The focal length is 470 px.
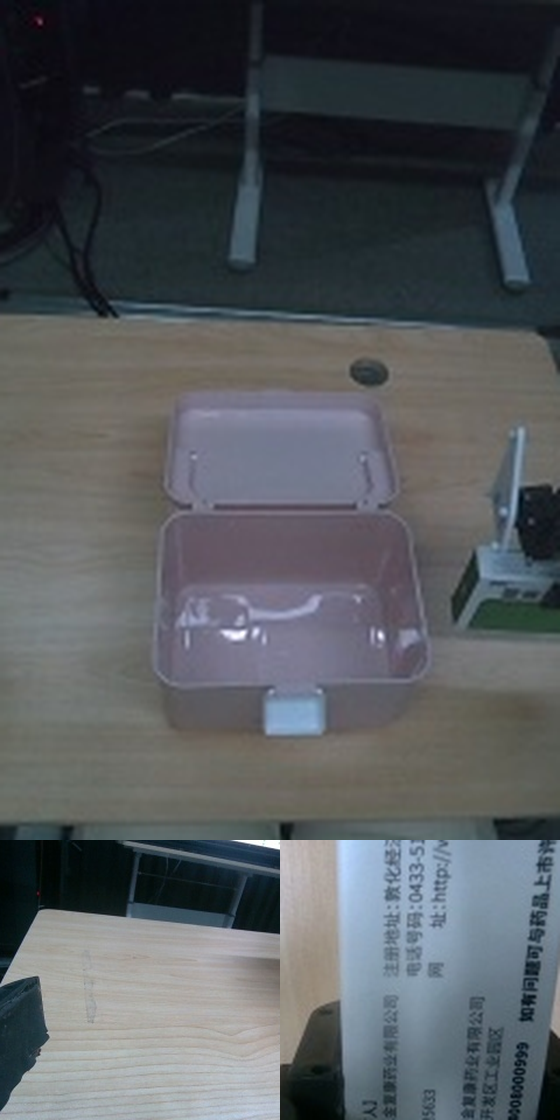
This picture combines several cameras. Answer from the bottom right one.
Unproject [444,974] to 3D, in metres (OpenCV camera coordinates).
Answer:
(0.003, -0.001, 0.064)

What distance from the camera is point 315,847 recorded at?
0.235 meters

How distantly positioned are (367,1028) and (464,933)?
0.019m

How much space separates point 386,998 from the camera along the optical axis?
0.064 metres

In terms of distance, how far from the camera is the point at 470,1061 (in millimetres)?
68

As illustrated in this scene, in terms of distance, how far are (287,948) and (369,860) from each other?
0.663 feet

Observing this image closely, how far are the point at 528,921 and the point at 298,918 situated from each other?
201mm

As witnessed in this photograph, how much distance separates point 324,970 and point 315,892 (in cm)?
4.2

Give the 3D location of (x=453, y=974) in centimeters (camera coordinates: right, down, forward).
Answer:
(0.4, -0.1, 6.4)

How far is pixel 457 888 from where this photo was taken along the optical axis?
0.060 meters

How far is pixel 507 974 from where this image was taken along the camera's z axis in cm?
6.4

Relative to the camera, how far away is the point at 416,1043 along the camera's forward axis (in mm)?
67

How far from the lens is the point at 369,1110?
70 millimetres

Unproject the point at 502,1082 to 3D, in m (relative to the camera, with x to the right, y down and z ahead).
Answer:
(0.012, 0.015, 0.069)

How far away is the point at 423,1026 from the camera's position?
2.59 inches

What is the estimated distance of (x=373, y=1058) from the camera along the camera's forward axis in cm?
6.7

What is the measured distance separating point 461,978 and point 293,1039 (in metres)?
0.220
